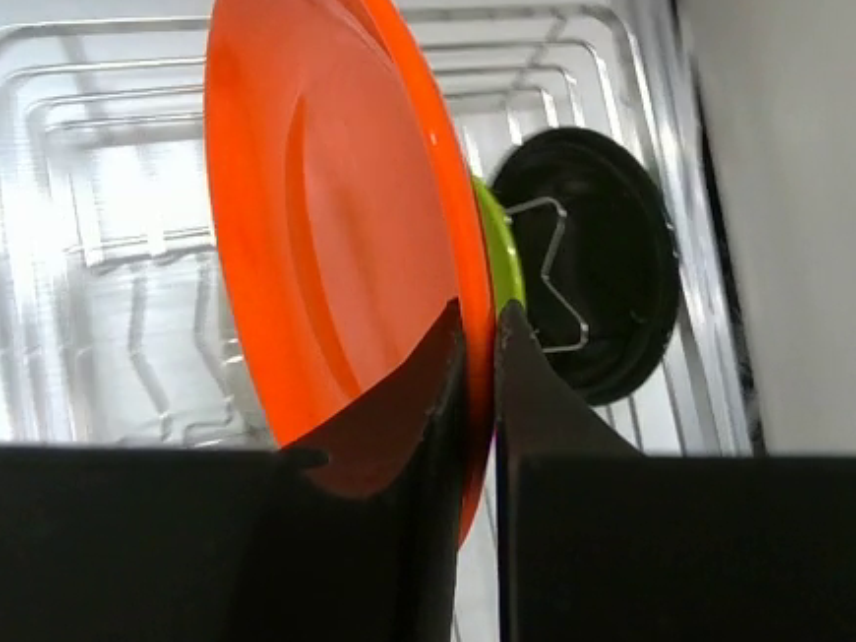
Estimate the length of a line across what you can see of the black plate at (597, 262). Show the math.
Physical size ≈ 14.0 cm
Opposite edges: (558, 129), (635, 390)
Size in the image = √((635 − 558)² + (390 − 129)²) = 272 px
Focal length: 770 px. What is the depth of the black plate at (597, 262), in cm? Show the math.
Depth = focal length × physical size / size in the image = 770 × 14.0 / 272 = 39.6 cm
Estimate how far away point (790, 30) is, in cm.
52.2
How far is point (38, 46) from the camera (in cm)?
40.5
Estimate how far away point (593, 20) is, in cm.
53.8
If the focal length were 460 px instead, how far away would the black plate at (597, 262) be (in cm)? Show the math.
Depth = focal length × physical size / size in the image = 460 × 14.0 / 272 = 23.7 cm
